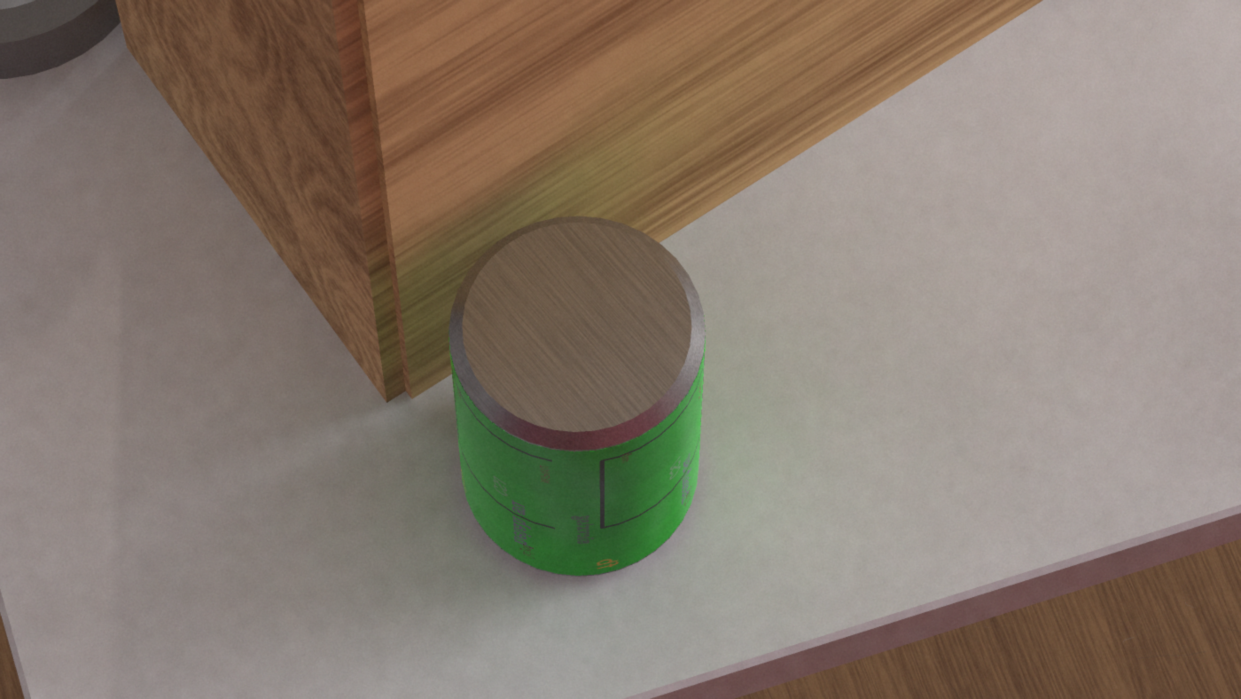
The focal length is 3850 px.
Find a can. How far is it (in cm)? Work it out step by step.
Position in the image: (578, 394)
Endpoints: (454, 403), (702, 388)
Size in the image = √((702 − 454)² + (403 − 388)²) = 248 px
Physical size ≈ 7.2 cm
Distance from the camera = focal length × physical size / size in the image = 3850 × 7.2 / 248 = 111.8 cm
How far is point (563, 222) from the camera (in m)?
1.120
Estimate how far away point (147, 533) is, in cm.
119.8
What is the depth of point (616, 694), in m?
1.177
